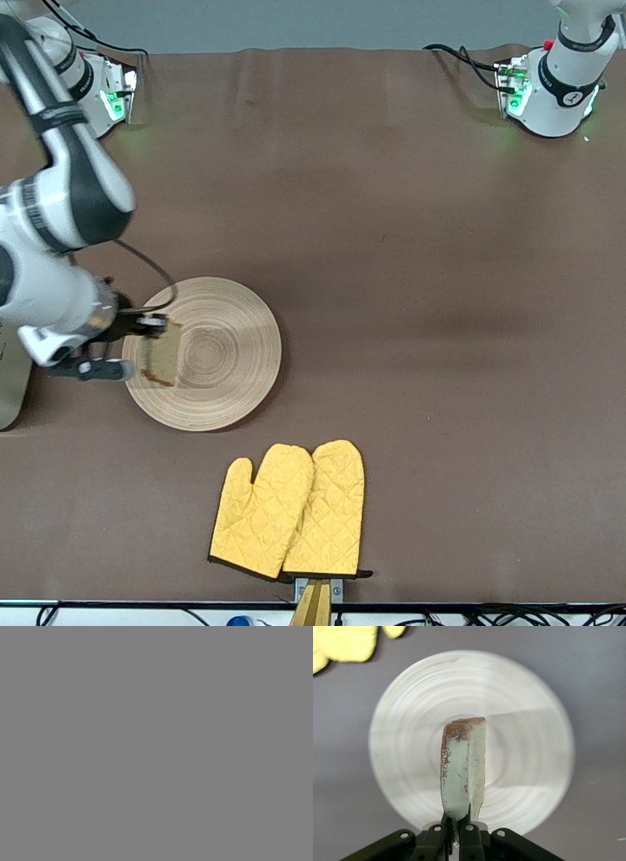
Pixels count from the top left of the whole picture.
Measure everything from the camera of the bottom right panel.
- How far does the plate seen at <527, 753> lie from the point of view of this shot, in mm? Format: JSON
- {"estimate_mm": 280}
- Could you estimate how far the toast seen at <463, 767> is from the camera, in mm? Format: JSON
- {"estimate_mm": 121}
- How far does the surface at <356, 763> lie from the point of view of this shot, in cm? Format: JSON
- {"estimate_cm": 35}
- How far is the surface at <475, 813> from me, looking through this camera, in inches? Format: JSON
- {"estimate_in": 6}
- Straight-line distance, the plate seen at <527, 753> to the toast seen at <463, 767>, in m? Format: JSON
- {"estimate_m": 0.18}
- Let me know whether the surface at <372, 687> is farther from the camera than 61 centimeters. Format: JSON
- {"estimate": false}
